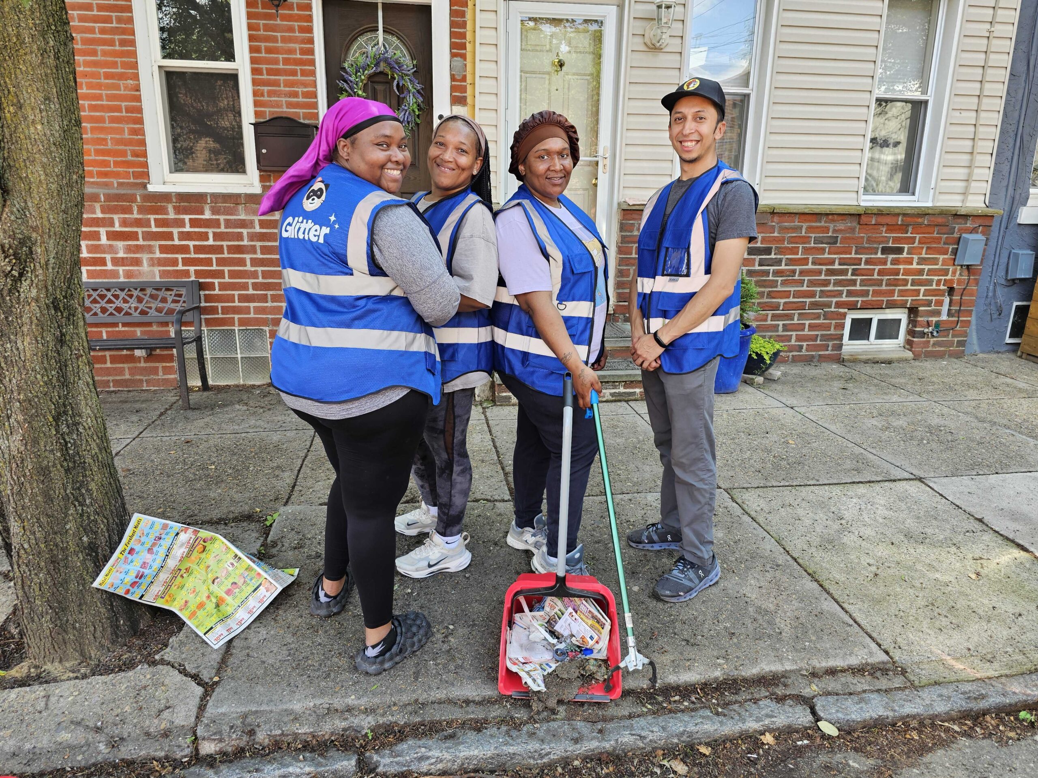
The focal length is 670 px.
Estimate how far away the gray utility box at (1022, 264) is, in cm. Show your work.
Opposite edges: (1020, 249), (1020, 279)
Actual size ≈ 29.3 cm
Apparent size = 279 - 249 = 30 px
Depth = focal length · actual size / apparent size = 670 · 29.3 / 30 = 654.4 cm
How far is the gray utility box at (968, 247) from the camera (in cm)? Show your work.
Opposite edges: (954, 264), (984, 236)
Actual size ≈ 38.4 cm
Apparent size = √((984 - 954)² + (264 - 236)²) = 41 px
Depth = focal length · actual size / apparent size = 670 · 38.4 / 41 = 627.5 cm
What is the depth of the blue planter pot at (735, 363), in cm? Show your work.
Opposite edges: (743, 327), (722, 393)
Actual size ≈ 29.1 cm
Apparent size = √((743 - 722)² + (393 - 327)²) = 69 px
Depth = focal length · actual size / apparent size = 670 · 29.1 / 69 = 282.6 cm
